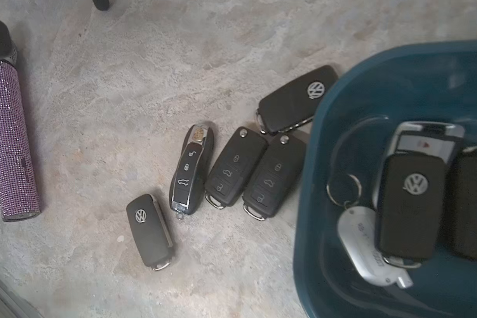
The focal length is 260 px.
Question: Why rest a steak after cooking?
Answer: Resting a steak helps it keep more of its juices when you cut it.

Question: From the camera's point of view, which is nearer: the teal storage box at (318, 146) or the lone VW key at (150, 229)? Format: JSON
Answer: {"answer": "teal storage box"}

Question: Tell me how wide the lone VW key at (150, 229) is. [mm] Format: JSON
Answer: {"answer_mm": 37}

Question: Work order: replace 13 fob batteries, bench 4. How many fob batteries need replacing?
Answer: The work order says to replace 13 fob batteries.

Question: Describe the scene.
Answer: Several dark car key fobs, some with a VW logo, lie on a mottled grey-beige surface. On the right, a teal bin holds more fobs, including a light-coloured one. A sparkly purple object with dark ends is at the left edge.

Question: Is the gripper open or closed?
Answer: Can't tell, no gripper clearly visible

